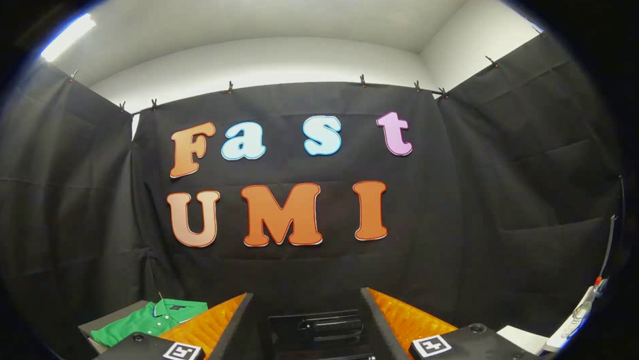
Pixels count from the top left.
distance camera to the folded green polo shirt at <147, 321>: 30.0 centimetres
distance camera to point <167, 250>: 90.7 centimetres
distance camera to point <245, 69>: 124.5 centimetres
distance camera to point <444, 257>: 99.8 centimetres
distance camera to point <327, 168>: 107.6 centimetres
